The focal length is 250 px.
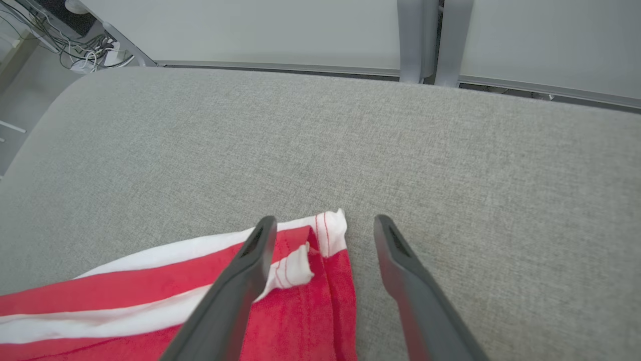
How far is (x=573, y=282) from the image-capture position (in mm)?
96

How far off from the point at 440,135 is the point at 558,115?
0.205 feet

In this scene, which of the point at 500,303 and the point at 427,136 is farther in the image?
the point at 427,136

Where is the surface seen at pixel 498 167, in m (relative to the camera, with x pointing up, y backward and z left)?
(0.017, -0.128, -0.093)

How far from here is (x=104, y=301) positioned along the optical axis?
0.495 feet

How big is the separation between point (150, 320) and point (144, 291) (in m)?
0.018

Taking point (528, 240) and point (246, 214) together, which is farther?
point (246, 214)

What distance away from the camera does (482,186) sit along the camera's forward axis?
0.415 ft

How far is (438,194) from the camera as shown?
0.132 metres

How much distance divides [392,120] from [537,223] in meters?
0.099

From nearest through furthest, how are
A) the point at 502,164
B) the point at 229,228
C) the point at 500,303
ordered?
the point at 500,303 → the point at 502,164 → the point at 229,228

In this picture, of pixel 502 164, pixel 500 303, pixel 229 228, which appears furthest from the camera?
pixel 229 228

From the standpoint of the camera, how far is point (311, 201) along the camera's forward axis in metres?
0.158

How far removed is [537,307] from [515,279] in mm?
13

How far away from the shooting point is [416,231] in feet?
0.418

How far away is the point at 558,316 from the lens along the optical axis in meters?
0.094

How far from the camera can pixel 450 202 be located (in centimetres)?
12.8

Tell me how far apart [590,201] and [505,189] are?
0.034m

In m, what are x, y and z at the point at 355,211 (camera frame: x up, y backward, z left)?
(-0.007, -0.144, -0.020)

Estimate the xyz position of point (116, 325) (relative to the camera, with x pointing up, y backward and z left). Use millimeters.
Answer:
(-76, -144, 123)

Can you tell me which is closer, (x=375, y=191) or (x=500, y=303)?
(x=500, y=303)

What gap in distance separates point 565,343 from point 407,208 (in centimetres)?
8.2

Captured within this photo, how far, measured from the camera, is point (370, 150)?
161mm
